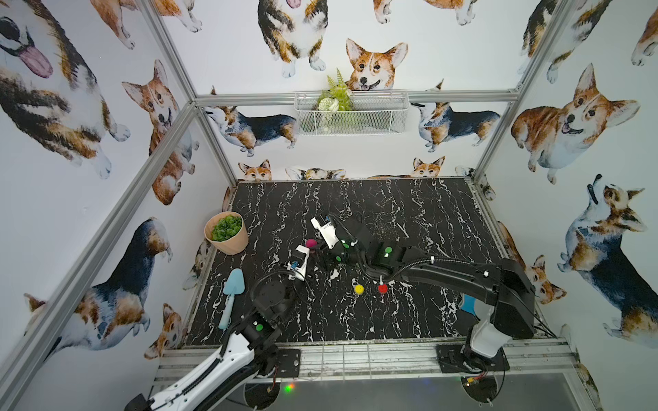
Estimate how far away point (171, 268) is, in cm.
72.4
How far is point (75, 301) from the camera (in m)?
0.48
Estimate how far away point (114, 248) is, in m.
0.57
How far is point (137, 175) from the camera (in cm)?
67.9
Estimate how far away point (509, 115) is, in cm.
100.2
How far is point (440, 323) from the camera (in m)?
0.83
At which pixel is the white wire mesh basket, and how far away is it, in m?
(386, 111), 0.863 m
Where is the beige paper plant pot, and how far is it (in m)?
(231, 245), 0.905 m
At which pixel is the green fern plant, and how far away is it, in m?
(338, 97), 0.840 m
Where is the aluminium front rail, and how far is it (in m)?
(418, 364), 0.756 m
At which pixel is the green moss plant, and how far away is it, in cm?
(228, 226), 92.7 cm
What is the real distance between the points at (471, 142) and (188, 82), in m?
1.14
